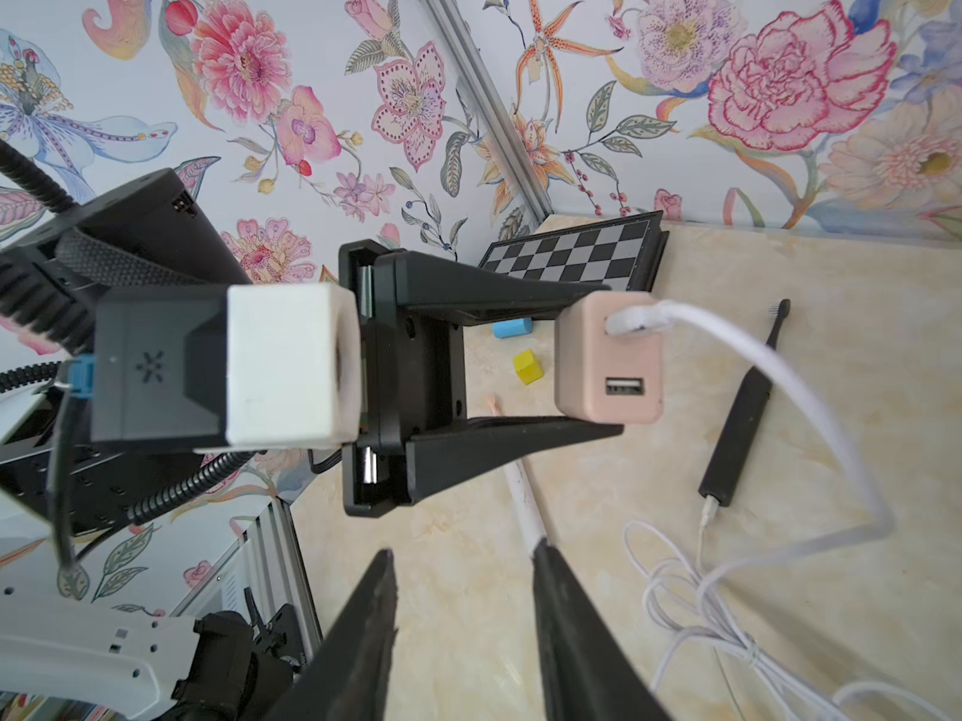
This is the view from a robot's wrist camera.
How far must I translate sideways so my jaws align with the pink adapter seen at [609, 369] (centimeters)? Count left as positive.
-4.7
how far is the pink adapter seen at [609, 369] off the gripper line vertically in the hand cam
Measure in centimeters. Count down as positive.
-2.1
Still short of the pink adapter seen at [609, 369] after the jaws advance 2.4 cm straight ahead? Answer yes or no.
yes
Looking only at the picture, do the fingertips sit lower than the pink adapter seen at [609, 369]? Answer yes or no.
yes
